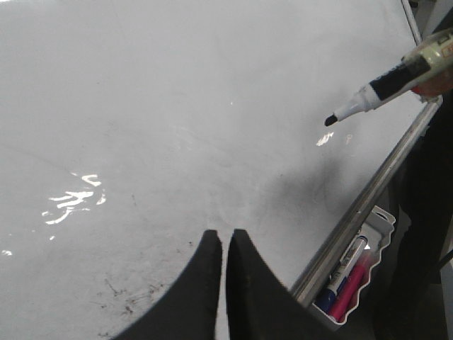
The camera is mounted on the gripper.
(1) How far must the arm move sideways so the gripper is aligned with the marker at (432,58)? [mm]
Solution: Something like 109 mm to the right.
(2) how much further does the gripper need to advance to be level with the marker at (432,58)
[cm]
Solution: Approx. 9.1 cm.
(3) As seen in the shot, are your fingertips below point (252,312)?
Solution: No.
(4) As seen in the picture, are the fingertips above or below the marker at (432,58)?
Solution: In the picture, the fingertips are below the marker at (432,58).
